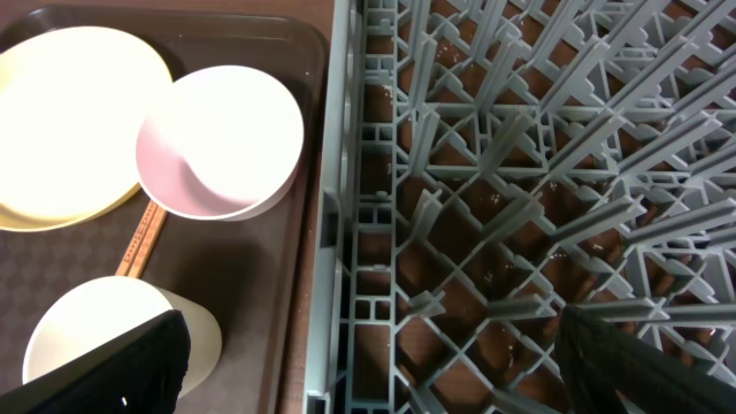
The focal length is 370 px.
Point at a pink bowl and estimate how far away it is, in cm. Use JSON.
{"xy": [221, 137], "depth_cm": 29.9}
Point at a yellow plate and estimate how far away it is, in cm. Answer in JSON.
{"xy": [85, 75], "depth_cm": 32.8}
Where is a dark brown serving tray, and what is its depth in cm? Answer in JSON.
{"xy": [223, 263], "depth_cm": 27.5}
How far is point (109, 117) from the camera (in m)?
0.315
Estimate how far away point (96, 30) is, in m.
0.318
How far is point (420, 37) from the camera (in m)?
0.309
